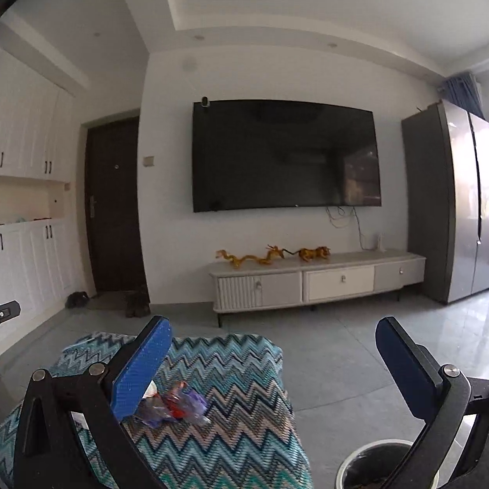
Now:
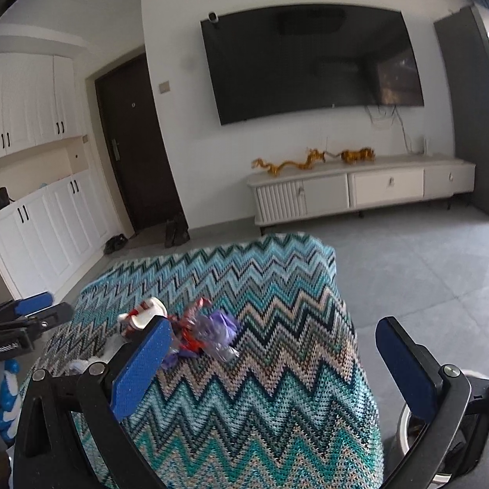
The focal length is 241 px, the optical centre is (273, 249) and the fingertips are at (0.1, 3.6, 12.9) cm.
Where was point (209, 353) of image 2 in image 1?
[188, 420]
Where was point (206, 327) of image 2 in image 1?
[186, 402]
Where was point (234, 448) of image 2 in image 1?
[209, 481]
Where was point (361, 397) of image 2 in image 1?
[296, 452]
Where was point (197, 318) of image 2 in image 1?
[180, 395]
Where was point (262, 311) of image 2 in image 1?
[224, 393]
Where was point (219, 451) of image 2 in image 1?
[198, 483]
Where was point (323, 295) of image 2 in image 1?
[270, 386]
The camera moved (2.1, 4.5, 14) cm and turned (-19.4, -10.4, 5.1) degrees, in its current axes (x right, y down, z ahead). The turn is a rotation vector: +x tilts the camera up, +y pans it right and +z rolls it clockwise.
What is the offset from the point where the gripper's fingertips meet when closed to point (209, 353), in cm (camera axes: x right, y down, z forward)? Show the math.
Same point in image 1: (188, 420)
Lens distortion: too large to triangulate
Estimated depth ≈ 26.1 cm
Right of the camera ≈ -7.6 cm
Down from the camera ≈ 12.4 cm
Offset = (right, down, depth) − fingertips = (-7.6, 12.4, 26.1) − (0.1, 3.6, 12.9) = (-7.7, 8.8, 13.2) cm
Would closing now pinch that exact spot? no
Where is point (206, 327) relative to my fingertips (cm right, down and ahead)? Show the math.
Same point in image 1: (186, 402)
Lens distortion: too large to triangulate
Estimated depth ≈ 27.6 cm
Right of the camera ≈ -8.2 cm
Down from the camera ≈ 9.6 cm
Offset = (right, down, depth) − fingertips = (-8.2, 9.6, 27.6) − (0.1, 3.6, 12.9) = (-8.3, 6.0, 14.7) cm
Would closing now pinch that exact spot? no
